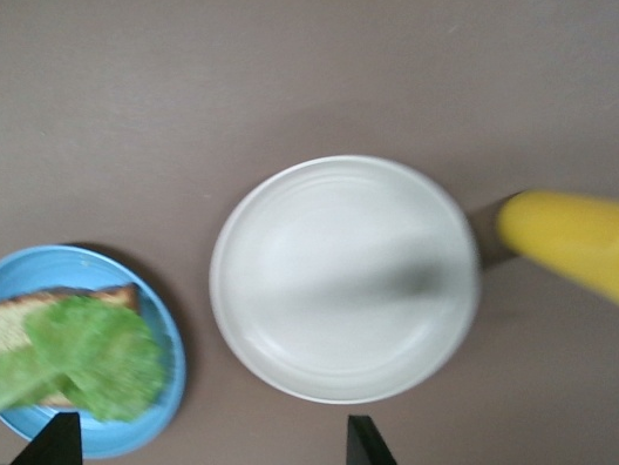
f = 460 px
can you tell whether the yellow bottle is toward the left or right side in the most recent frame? right
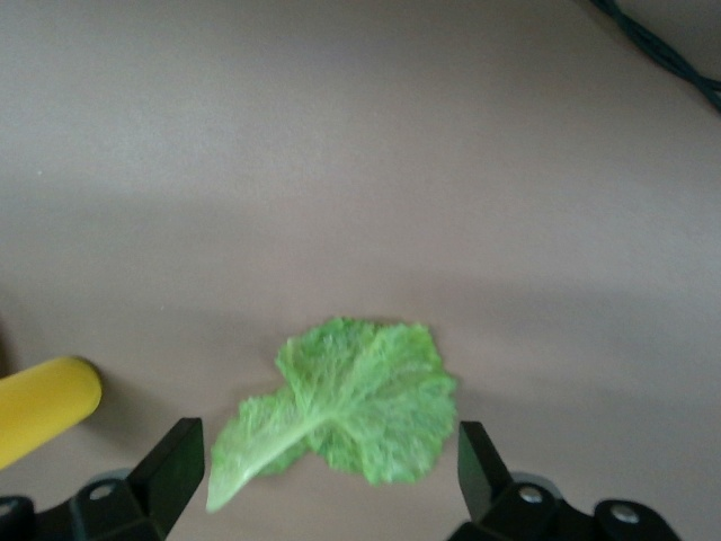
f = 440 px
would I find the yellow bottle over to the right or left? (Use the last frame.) left
